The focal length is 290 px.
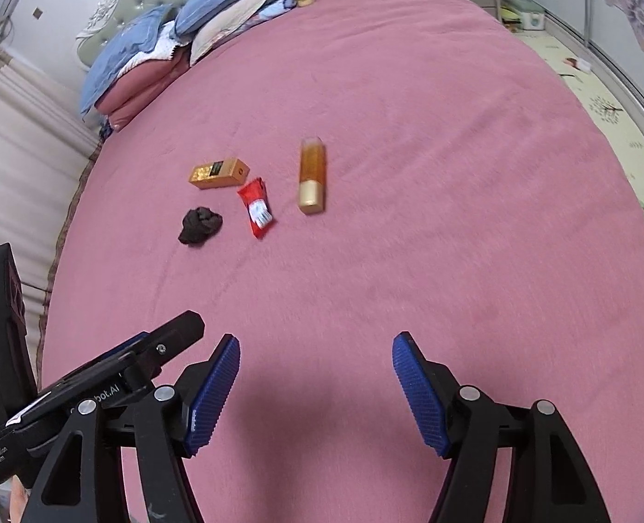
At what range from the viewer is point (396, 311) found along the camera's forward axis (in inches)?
11.34

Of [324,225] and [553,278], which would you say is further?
[324,225]

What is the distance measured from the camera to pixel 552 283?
223 mm

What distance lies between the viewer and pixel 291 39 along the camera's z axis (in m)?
0.647

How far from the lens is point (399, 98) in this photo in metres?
0.390

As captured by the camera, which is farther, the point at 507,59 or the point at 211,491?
the point at 507,59

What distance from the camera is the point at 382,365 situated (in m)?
0.274

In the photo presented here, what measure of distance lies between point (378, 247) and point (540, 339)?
20.9cm

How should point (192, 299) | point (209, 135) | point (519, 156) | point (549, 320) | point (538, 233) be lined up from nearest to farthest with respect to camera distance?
1. point (549, 320)
2. point (538, 233)
3. point (519, 156)
4. point (192, 299)
5. point (209, 135)

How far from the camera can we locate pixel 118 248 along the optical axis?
62.4 centimetres

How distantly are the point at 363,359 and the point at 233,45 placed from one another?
1197mm

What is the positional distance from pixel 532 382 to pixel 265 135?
55.4 cm

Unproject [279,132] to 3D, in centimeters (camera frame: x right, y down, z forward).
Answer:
(-7.6, -23.6, 47.6)

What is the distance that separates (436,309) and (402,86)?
0.365 meters

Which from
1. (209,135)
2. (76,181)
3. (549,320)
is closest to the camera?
(549,320)

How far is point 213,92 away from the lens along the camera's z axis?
0.706 meters

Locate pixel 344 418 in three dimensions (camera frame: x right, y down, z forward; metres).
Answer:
(0.025, 0.167, 0.269)

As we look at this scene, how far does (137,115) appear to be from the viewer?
1116mm

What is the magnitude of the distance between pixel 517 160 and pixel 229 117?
59.7cm

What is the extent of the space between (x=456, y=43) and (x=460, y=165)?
1.097ft

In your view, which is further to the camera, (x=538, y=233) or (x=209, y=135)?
(x=209, y=135)

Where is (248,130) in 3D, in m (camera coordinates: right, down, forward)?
(-0.149, -0.268, 0.524)

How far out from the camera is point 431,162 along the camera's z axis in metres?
0.329
